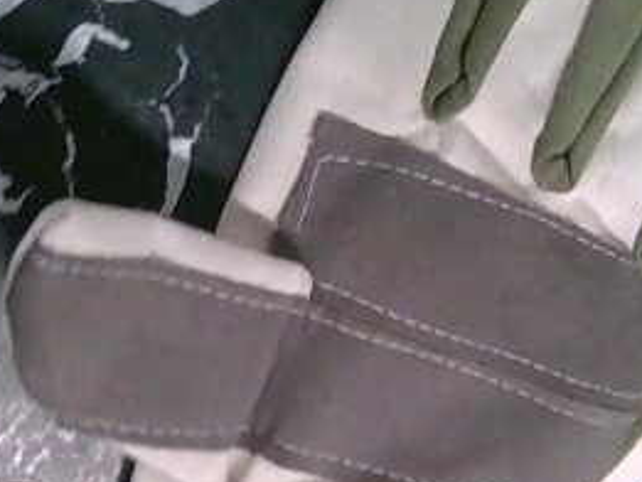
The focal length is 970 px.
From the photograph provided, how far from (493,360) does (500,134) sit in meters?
0.05

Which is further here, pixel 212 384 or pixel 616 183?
pixel 616 183

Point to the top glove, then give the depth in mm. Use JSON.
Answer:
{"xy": [402, 343], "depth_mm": 221}

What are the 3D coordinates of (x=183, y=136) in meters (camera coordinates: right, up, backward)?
(-0.028, 0.021, -0.198)

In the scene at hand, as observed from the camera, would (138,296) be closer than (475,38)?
Yes

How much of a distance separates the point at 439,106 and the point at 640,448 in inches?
5.36

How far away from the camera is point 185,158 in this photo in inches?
7.87

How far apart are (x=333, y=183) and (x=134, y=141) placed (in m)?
0.04

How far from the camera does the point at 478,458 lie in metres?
0.24

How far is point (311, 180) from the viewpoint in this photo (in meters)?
0.21

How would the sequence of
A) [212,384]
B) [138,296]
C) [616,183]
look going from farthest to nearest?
[616,183] → [212,384] → [138,296]

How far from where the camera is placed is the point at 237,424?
21.0 centimetres

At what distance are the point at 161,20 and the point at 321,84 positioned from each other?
0.04 m

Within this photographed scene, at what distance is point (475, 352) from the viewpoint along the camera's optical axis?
0.750ft

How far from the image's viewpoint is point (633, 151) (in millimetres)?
226

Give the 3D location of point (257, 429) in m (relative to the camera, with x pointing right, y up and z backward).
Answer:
(-0.014, -0.042, -0.213)

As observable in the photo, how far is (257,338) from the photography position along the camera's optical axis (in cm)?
20.5

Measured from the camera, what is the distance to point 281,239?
0.21m
